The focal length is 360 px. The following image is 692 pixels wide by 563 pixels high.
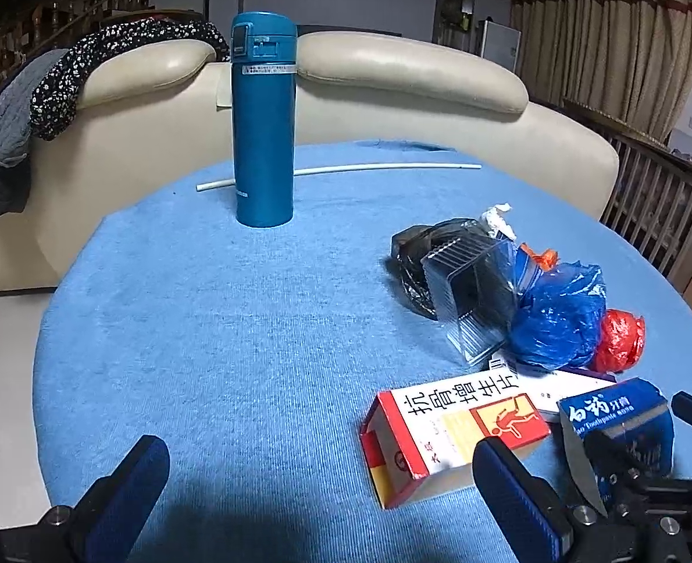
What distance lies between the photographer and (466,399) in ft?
0.516

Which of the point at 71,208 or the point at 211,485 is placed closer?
the point at 211,485

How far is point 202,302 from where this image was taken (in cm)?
26.3

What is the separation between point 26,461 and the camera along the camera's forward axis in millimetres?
594

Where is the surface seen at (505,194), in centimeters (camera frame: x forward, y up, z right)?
(59.2, 16.6, 28.9)

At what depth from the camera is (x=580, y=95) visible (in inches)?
102.03

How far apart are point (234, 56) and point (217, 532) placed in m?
0.358

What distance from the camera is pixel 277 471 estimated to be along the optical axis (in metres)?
0.160

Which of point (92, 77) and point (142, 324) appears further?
point (92, 77)

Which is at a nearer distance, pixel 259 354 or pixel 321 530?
pixel 321 530

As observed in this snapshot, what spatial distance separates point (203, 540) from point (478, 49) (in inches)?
198.38

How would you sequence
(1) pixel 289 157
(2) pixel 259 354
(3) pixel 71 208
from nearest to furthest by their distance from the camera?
(2) pixel 259 354 < (1) pixel 289 157 < (3) pixel 71 208

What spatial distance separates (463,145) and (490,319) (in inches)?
23.93

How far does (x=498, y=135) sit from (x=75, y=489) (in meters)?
0.897

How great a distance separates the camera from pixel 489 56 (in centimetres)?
360.6

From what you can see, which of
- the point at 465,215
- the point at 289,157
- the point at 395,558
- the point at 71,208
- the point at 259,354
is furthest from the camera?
the point at 71,208

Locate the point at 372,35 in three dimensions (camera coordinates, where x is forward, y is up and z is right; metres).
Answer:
(0.635, 0.534, 0.067)

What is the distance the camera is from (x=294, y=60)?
295mm

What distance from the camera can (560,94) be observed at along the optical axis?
2.885 meters

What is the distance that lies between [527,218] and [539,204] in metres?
0.119

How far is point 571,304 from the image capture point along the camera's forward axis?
191mm

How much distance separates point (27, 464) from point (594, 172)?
1.728 m

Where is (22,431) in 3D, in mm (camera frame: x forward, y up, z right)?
(662, -405, -967)
